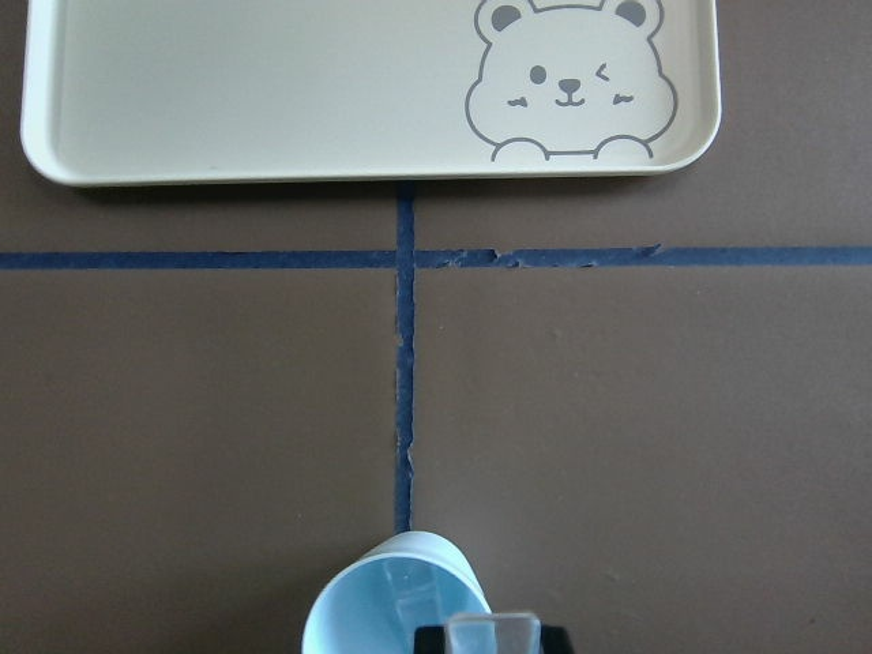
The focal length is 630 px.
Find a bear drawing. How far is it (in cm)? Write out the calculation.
Location: (574, 82)
Edges: (477, 80), (668, 80)
Apparent size = 668 − 477 = 191 px
Real size ≈ 10.2 cm
Depth = focal length × real size / apparent size = 630 × 10.2 / 191 = 33.6 cm
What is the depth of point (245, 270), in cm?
34.6
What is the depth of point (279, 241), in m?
0.346
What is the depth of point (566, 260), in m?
0.335
